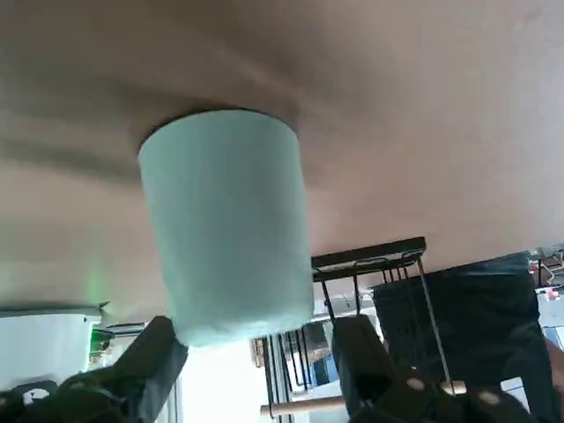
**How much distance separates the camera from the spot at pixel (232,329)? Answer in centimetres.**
11 cm

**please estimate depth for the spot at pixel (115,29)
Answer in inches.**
4 in

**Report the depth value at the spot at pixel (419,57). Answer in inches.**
5 in

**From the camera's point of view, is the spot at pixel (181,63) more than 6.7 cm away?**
Yep

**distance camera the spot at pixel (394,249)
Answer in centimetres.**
40 cm

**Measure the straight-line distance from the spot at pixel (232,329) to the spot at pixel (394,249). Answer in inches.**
13 in

